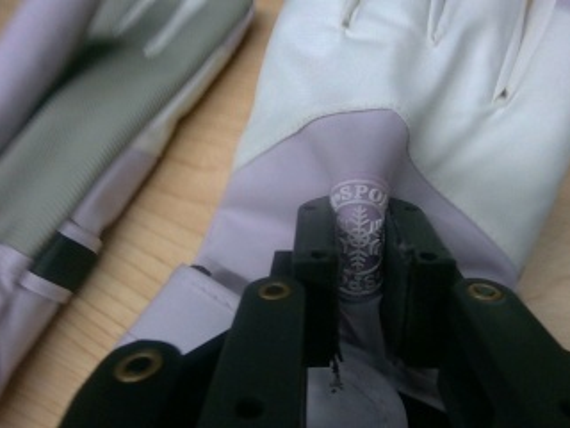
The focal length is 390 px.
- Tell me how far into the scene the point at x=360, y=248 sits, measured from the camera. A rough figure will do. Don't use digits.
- ninety millimetres
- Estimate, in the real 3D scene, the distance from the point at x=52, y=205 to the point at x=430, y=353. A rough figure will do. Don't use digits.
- one hundred thirty-seven millimetres
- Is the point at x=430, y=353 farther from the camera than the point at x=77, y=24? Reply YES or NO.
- NO
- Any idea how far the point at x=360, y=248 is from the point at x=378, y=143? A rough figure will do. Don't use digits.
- twenty-six millimetres
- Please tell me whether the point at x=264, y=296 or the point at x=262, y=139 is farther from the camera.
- the point at x=262, y=139
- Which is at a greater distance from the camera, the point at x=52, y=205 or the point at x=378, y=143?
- the point at x=52, y=205
